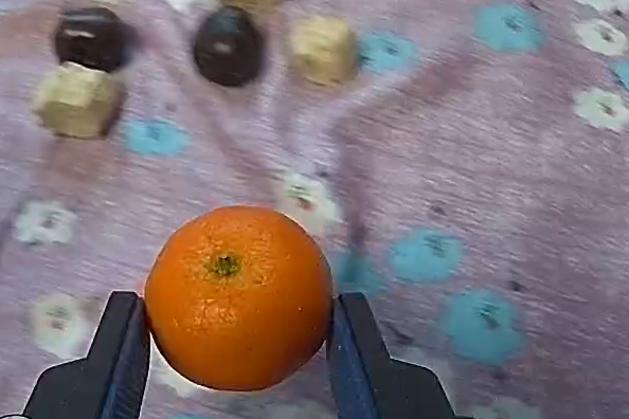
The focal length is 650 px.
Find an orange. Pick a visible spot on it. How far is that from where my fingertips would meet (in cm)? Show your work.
Where the fingertips would meet: at (235, 321), depth ≈ 12.9 cm
Orange: at (238, 296), depth ≈ 10.8 cm
Forward = object depth − fingertip depth = 10.8 − 12.9 = -2.1 cm
Right of the fingertips ≈ 0.0 cm
Down from the fingertips ≈ -1.0 cm
Distance = √(forward² + right² + down²) = √((-2.1)² + 0.0² + (-1.0)²) = 2.3 cm
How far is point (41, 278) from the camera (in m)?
0.19
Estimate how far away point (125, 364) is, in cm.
9.8
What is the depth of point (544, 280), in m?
0.16
